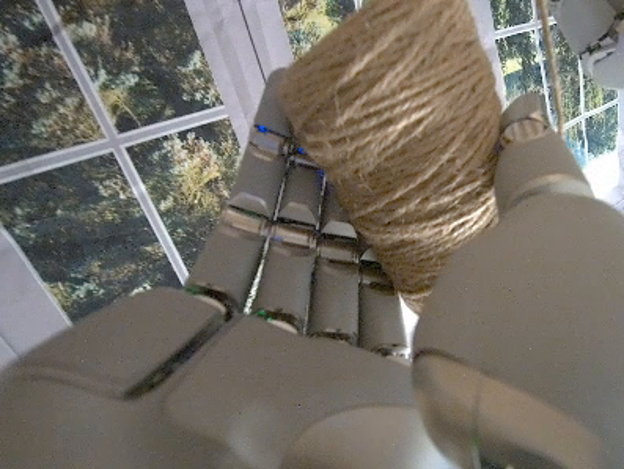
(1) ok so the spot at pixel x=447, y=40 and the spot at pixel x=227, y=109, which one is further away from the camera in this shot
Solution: The spot at pixel x=227, y=109
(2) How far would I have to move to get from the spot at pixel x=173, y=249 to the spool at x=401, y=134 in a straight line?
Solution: 414 millimetres
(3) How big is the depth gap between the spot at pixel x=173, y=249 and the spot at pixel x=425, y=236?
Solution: 358 millimetres
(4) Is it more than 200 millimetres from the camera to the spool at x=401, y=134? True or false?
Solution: False
